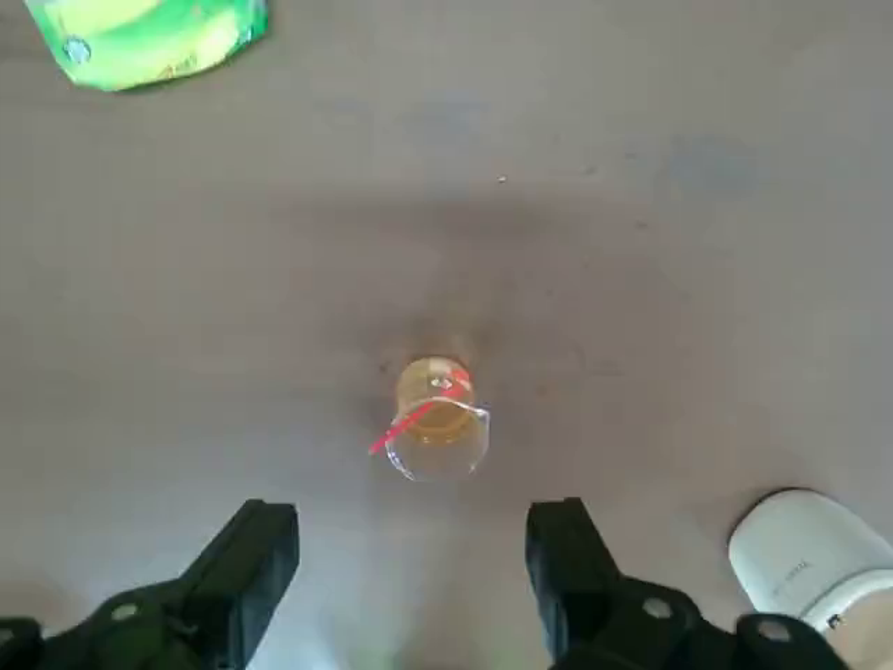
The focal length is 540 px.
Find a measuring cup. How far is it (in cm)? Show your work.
Position in the image: (444, 443)
Endpoints: (429, 480), (453, 361)
Span in pixels = √((453 - 429)² + (480 - 361)²) = 121 px
Actual span ≈ 10.4 cm
Depth = focal length × actual span / span in pixels = 540 × 10.4 / 121 = 46.4 cm
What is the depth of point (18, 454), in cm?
51.8
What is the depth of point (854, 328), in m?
0.50
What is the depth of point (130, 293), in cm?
46.4
